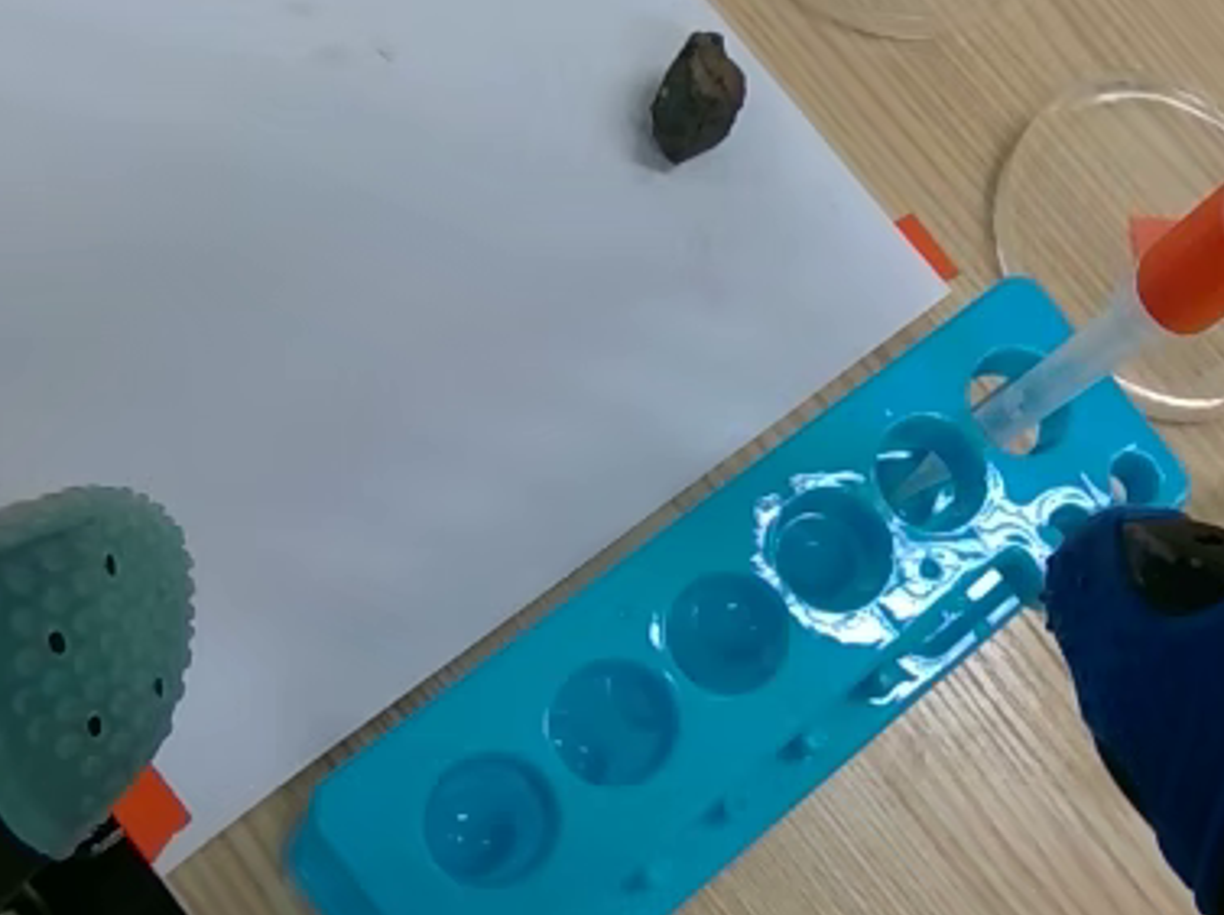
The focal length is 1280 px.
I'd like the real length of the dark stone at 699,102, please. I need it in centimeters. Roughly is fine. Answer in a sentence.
I'd put the dark stone at 699,102 at 3 centimeters.
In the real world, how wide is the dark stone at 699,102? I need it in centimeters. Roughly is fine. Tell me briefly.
2 centimeters wide.
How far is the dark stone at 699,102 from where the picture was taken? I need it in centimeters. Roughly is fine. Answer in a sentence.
The dark stone at 699,102 sits about 28 centimeters away.
